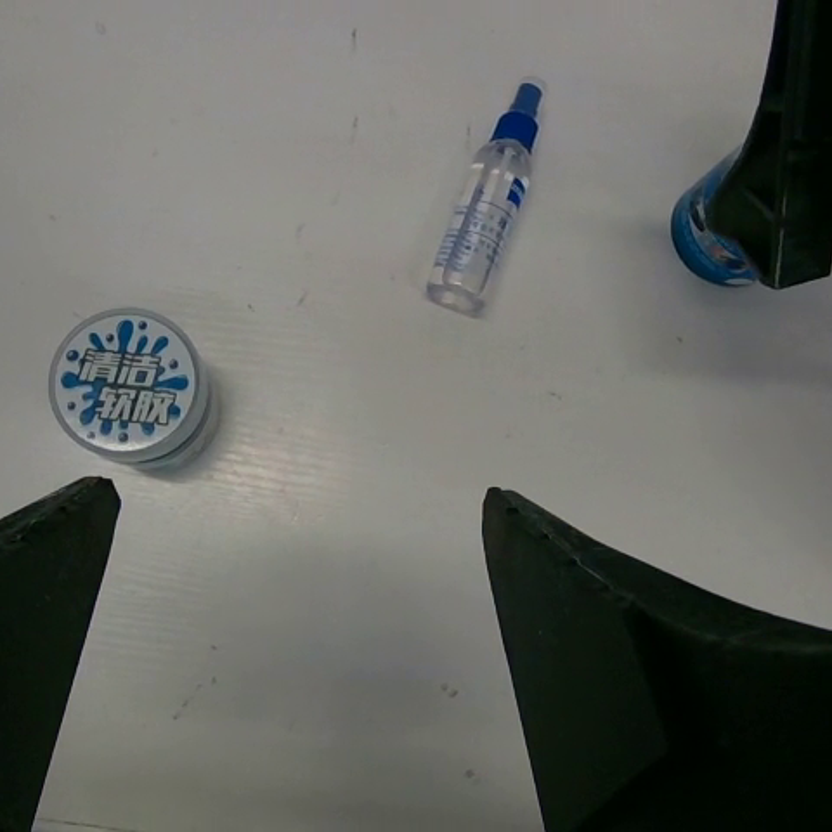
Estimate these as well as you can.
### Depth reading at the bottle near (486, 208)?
roughly 34.3 cm

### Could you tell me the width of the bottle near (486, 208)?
roughly 2.9 cm

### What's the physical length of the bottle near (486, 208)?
roughly 13.2 cm

